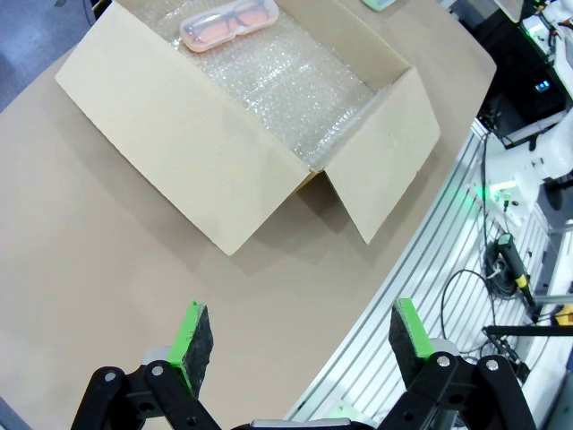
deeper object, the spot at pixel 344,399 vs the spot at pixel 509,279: The spot at pixel 509,279.
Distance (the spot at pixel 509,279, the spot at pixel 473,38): 65.6 centimeters.
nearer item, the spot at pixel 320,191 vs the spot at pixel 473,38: The spot at pixel 320,191.
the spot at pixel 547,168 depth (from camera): 58.5 centimeters.
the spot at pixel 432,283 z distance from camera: 65.9 centimeters.
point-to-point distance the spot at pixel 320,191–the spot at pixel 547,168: 59.3 centimeters.
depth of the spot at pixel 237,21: 43.4 centimeters.
